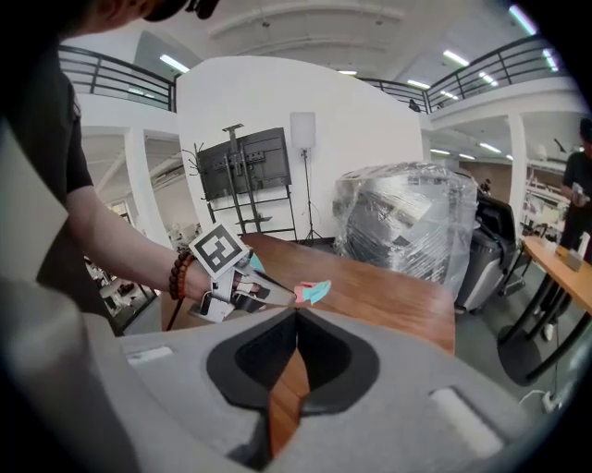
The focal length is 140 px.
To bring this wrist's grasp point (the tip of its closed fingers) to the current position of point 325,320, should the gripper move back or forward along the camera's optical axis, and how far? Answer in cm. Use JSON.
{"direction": "back", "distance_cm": 1.9}

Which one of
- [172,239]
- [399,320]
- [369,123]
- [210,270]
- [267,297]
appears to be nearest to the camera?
[210,270]

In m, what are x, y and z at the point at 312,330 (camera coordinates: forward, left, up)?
(0.085, -0.010, -0.064)

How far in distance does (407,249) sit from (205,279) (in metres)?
0.62

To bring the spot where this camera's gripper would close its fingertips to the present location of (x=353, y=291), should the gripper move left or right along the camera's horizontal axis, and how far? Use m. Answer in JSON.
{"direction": "right", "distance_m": 0.154}

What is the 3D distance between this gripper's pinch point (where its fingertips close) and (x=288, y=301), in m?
0.11

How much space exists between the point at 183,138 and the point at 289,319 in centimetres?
274.9

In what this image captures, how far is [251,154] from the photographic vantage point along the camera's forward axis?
138.1 cm

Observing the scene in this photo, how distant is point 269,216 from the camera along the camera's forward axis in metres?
1.80

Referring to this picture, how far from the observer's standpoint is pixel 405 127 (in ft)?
4.60

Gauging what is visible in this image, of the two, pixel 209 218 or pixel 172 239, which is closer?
pixel 209 218

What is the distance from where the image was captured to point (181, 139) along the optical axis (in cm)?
153.1

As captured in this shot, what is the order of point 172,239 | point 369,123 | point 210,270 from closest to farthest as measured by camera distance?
point 210,270
point 369,123
point 172,239

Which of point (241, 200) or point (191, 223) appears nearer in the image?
point (241, 200)

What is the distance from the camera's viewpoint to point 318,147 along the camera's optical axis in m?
1.52

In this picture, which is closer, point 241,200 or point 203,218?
point 241,200

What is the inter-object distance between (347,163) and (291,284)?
1.71m

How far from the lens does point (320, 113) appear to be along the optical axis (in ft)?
4.50

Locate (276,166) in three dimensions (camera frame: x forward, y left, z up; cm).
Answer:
(147.2, 24.7, 78.7)

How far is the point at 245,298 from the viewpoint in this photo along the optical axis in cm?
19.3

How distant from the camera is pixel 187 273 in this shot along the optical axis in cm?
17.4

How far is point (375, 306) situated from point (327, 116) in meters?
1.98

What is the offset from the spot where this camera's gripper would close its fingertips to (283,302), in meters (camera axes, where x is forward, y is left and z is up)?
(0.099, 0.016, -0.050)

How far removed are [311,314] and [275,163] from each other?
1642 mm

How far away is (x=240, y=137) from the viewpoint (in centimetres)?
136.0

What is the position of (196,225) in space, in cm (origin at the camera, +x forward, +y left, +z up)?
(351.1, 291.5, 30.5)

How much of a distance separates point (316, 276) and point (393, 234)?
12.94 inches
